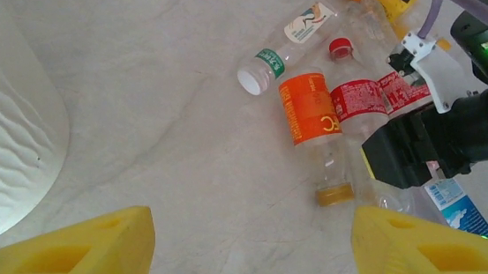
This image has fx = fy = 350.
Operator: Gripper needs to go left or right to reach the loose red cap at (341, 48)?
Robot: right
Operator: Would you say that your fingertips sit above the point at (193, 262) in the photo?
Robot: yes
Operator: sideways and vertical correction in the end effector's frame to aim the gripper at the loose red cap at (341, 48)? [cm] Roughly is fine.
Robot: right: 13 cm, down: 8 cm
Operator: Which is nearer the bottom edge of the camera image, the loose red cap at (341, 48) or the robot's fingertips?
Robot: the robot's fingertips
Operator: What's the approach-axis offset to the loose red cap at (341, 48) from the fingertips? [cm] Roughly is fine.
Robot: ~39 cm
